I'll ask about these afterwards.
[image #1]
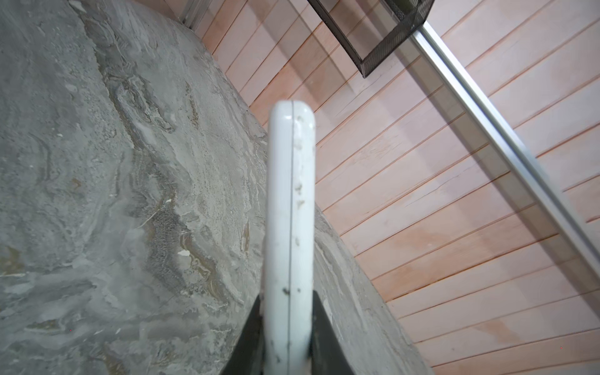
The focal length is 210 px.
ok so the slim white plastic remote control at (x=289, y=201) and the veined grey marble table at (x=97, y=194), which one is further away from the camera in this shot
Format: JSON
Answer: {"estimate": "veined grey marble table"}
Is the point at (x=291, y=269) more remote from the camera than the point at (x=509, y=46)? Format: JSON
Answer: {"estimate": false}
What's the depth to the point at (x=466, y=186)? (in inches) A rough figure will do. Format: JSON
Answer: {"estimate_in": 18}
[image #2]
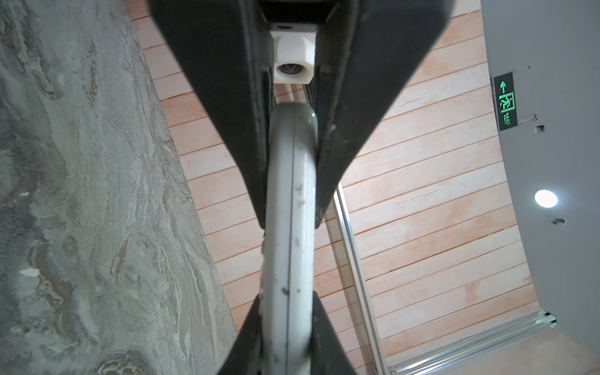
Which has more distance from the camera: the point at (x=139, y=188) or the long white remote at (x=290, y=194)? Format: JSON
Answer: {"estimate": "point at (x=139, y=188)"}
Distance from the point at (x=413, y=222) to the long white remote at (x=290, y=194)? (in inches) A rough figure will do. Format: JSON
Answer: {"estimate_in": 28}
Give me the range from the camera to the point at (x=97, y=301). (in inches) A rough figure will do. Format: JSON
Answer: {"estimate_in": 8}
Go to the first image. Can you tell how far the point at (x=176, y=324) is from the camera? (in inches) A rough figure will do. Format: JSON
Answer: {"estimate_in": 7}
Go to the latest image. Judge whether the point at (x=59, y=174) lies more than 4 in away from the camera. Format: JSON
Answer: {"estimate": true}
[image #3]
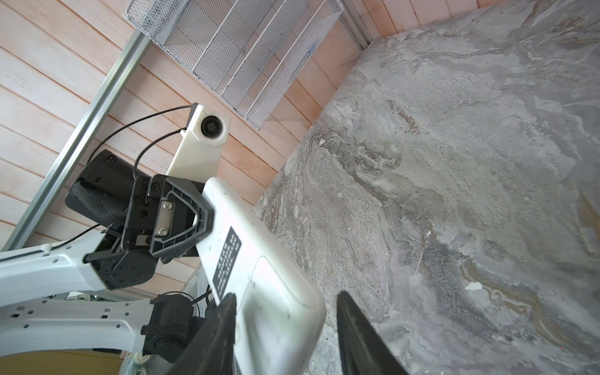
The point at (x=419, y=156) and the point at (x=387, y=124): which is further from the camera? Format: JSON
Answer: {"estimate": "point at (x=387, y=124)"}
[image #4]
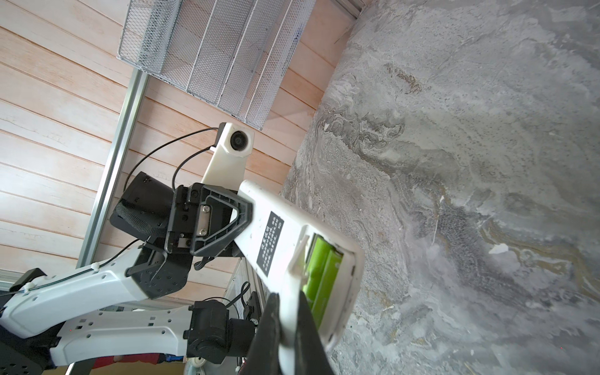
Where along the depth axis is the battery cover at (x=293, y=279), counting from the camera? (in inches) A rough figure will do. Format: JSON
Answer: {"estimate_in": 4}
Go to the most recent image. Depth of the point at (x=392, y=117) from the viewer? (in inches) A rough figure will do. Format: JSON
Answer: {"estimate_in": 13}
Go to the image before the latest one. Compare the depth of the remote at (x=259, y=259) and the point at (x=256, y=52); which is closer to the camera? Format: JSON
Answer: {"estimate": "remote at (x=259, y=259)"}
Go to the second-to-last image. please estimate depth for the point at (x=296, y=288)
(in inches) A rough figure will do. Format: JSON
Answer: {"estimate_in": 3}
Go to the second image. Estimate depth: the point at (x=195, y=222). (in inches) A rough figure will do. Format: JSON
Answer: {"estimate_in": 20}
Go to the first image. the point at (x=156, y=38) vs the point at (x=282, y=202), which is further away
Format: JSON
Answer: {"estimate": "point at (x=156, y=38)"}
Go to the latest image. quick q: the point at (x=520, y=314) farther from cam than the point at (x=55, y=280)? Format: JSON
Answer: {"estimate": false}
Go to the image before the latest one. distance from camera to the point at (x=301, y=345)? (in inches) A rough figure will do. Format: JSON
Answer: {"estimate_in": 3}
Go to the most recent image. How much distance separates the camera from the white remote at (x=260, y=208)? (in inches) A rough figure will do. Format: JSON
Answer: {"estimate_in": 6}
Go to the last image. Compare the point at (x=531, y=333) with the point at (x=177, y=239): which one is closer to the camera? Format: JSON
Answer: {"estimate": "point at (x=531, y=333)"}
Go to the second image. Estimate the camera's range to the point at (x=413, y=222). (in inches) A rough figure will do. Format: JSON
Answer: {"estimate_in": 26}
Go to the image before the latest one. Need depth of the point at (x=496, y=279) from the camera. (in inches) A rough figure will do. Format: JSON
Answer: {"estimate_in": 7}
